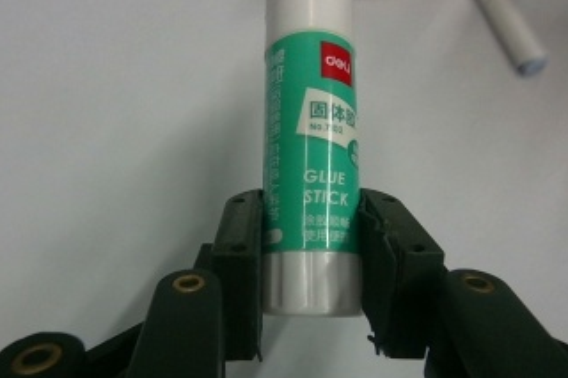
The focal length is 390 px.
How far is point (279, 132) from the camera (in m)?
0.086
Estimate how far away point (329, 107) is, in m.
0.083
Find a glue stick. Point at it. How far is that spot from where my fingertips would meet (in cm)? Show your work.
Where the fingertips would meet: pixel (308, 232), depth ≈ 11.2 cm
Glue stick: pixel (311, 171), depth ≈ 8.0 cm
Ahead = object depth − fingertip depth = 8.0 − 11.2 = -3.2 cm
Right of the fingertips ≈ -0.2 cm
Down from the fingertips ≈ -1.5 cm
Distance = √(ahead² + right² + down²) = √((-3.2)² + (-0.2)² + (-1.5)²) = 3.5 cm
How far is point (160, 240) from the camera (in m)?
0.143
